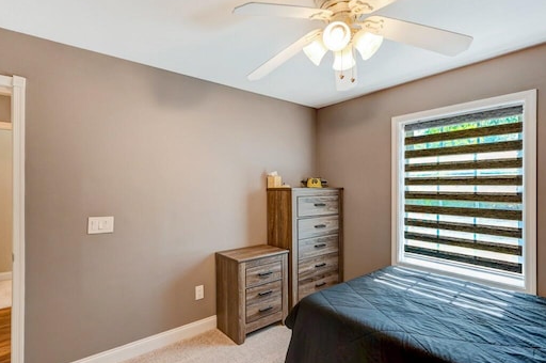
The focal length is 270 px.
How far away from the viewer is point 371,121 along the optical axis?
324 cm

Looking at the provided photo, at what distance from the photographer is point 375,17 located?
1388 mm

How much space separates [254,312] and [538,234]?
7.81ft

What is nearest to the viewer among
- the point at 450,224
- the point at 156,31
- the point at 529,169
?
the point at 156,31

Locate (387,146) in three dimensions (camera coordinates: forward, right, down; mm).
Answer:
(3096, 1235, -378)

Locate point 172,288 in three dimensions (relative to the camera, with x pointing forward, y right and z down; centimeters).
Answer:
(243, -94, 99)

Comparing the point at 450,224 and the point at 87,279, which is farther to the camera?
the point at 450,224

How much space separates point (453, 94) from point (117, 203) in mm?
3152

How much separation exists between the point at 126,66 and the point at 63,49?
0.44m

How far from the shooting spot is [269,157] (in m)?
3.23

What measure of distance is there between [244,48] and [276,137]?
1.36 m

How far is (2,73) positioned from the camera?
1692 millimetres

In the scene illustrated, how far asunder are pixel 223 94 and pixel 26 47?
1596mm

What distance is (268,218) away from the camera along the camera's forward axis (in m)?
3.15

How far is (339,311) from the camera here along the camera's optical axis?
1.75 m

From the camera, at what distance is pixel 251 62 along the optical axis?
2.32 m

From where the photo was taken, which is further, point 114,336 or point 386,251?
point 386,251

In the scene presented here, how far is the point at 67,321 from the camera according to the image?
1.90m

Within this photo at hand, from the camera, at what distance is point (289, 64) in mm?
2411

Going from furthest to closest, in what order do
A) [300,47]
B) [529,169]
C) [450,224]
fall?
1. [450,224]
2. [529,169]
3. [300,47]

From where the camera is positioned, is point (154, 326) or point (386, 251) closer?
point (154, 326)

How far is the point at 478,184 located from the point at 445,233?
1.79ft

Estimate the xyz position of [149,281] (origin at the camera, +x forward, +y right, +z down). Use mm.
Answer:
(2297, -1094, 878)
